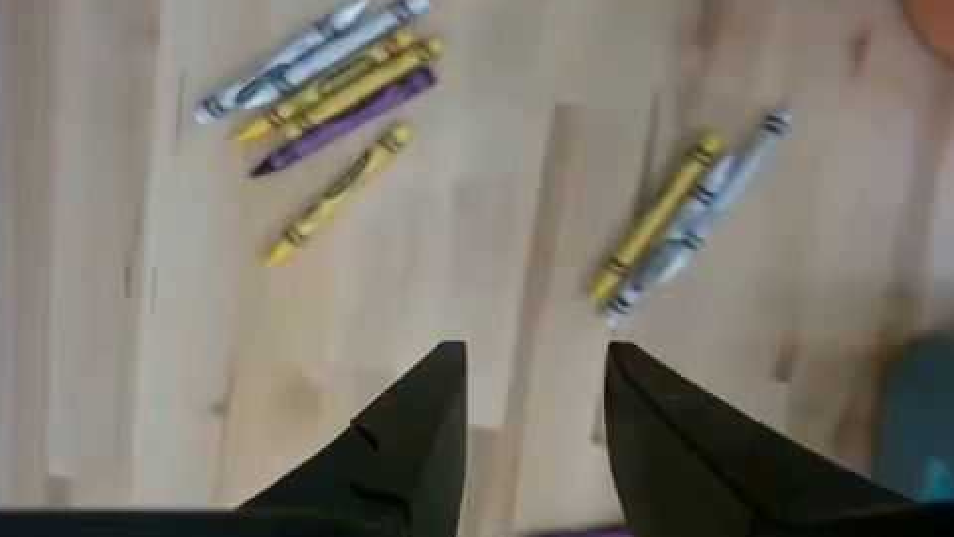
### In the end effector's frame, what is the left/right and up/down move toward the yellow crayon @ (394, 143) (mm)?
52 mm to the left and 10 mm up

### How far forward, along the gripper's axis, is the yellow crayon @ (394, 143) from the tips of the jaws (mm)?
187 mm

